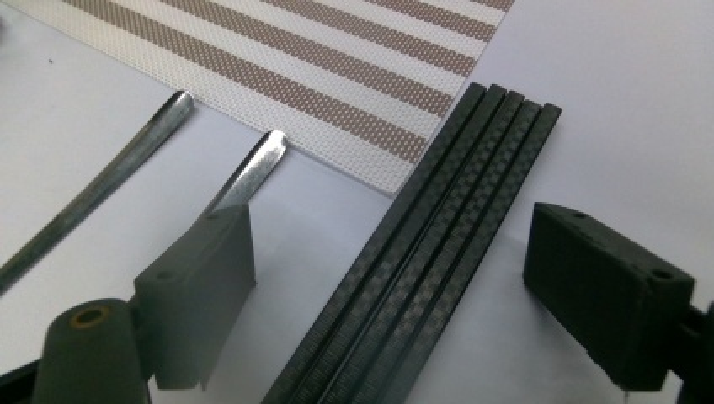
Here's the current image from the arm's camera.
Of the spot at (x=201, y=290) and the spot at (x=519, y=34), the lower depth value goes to the spot at (x=201, y=290).
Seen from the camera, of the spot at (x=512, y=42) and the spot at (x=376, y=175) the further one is the spot at (x=512, y=42).
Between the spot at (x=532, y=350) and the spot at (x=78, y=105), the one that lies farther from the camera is the spot at (x=78, y=105).
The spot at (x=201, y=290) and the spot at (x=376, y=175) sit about 2.7 in from each other.
